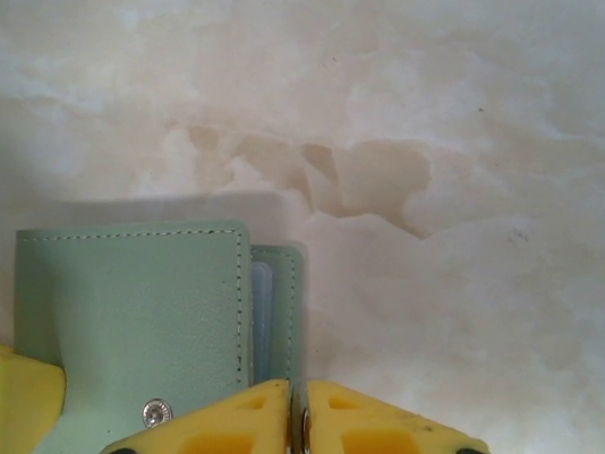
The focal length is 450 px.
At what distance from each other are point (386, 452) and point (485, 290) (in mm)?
79

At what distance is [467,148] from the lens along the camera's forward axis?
0.455 feet

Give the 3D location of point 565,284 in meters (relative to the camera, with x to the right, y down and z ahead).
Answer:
(0.081, 0.018, 0.136)

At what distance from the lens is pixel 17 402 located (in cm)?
10.1

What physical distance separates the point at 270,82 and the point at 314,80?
1.4 cm

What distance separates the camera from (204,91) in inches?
5.54

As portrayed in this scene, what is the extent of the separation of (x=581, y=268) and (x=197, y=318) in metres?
0.116

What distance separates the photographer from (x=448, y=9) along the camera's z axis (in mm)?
141

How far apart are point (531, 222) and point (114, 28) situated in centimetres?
14.5

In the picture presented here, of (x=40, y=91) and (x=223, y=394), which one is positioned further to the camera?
(x=40, y=91)

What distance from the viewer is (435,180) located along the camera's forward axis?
0.454 ft

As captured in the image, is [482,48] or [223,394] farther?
[482,48]

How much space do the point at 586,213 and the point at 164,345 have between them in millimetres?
131

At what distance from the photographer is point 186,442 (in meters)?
0.067

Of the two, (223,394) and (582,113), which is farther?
(582,113)

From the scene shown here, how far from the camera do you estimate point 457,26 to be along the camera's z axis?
0.462 feet

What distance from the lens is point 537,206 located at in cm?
13.8

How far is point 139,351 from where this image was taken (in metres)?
0.121

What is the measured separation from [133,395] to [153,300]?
0.027 m

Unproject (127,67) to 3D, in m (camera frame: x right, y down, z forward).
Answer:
(-0.056, -0.051, 0.141)

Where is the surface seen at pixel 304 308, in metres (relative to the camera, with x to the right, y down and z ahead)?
(0.000, 0.025, 0.137)
